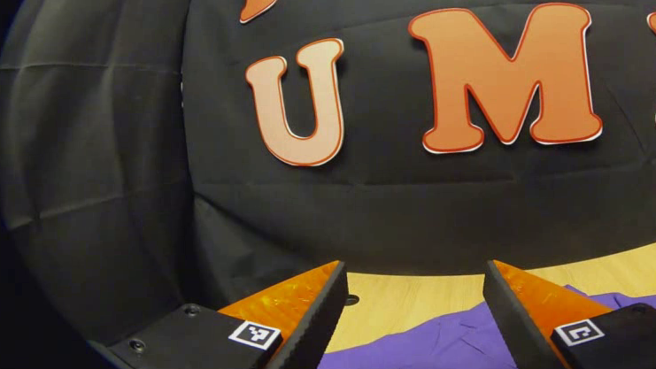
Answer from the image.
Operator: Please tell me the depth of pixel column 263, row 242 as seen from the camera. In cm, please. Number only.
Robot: 101.6
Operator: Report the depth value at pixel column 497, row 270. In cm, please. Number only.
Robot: 12.3
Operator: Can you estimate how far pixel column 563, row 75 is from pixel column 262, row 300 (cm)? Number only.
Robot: 61.5
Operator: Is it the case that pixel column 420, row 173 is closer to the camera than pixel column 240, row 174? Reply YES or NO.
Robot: YES.
